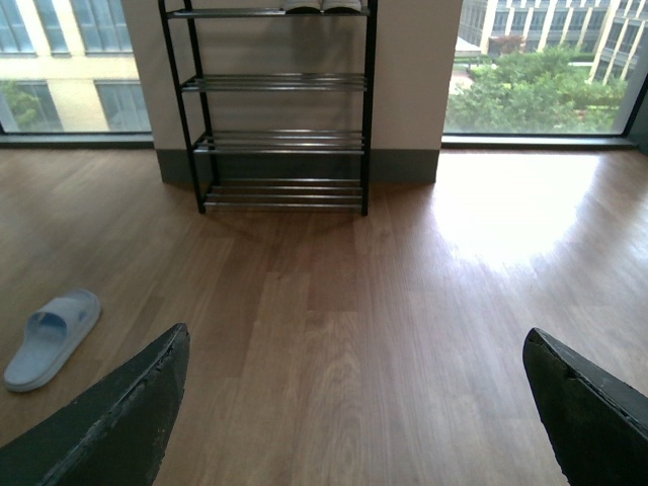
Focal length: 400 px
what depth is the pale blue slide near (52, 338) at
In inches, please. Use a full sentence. The pale blue slide near (52, 338) lies at roughly 30.0in from the camera.
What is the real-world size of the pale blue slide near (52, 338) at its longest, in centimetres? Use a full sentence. Physically, the pale blue slide near (52, 338) is about 22.6cm in length.
